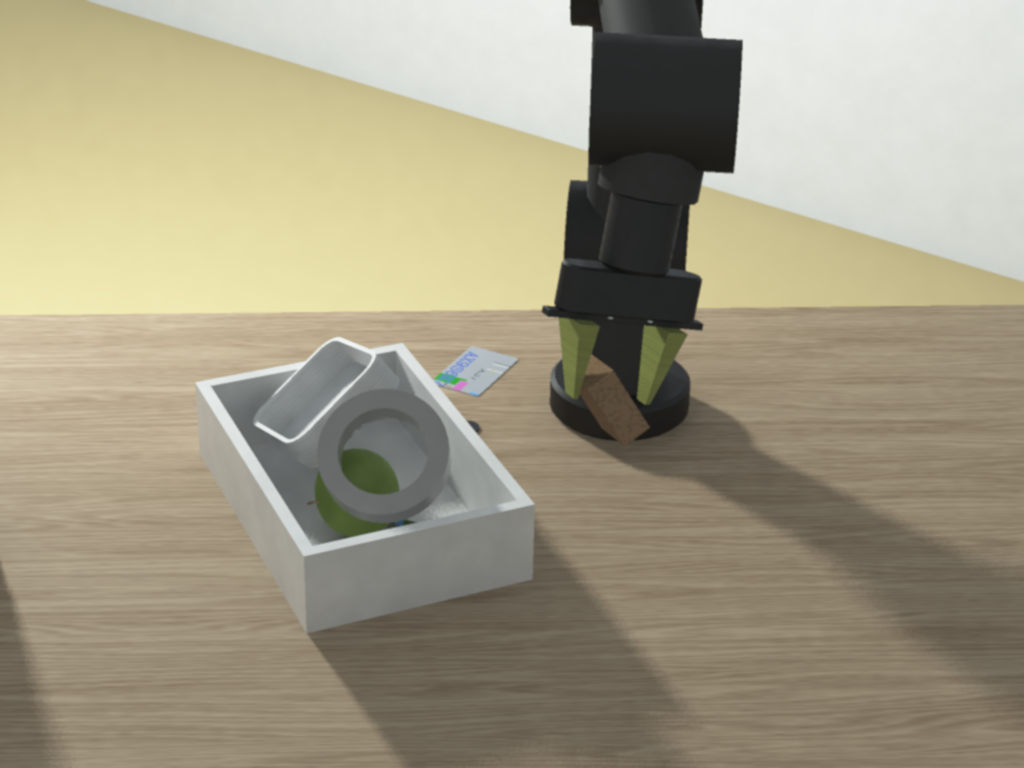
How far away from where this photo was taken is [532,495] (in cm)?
188.9

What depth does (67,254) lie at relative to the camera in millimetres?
4209

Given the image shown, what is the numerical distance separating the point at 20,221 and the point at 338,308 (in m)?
0.769

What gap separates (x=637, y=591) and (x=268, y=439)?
399mm

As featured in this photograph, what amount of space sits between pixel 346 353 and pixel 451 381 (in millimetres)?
178

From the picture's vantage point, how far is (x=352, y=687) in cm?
164.4

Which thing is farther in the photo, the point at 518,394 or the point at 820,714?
the point at 518,394

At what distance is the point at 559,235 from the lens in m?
4.327

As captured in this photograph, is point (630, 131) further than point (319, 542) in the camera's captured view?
No

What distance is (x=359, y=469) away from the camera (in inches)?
70.08

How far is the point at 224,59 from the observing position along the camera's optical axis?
16.924 feet

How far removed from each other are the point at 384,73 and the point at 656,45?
3465 mm

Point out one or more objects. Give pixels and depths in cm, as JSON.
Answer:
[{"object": "tray", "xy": [319, 395], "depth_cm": 191.9}]

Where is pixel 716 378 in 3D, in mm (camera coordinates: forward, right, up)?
(2082, 201, 5)

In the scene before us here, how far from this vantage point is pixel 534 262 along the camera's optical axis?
13.833ft

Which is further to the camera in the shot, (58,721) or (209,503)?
(209,503)

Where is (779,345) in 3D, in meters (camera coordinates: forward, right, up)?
(2.144, 0.271, 0.039)

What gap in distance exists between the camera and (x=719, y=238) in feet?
14.201
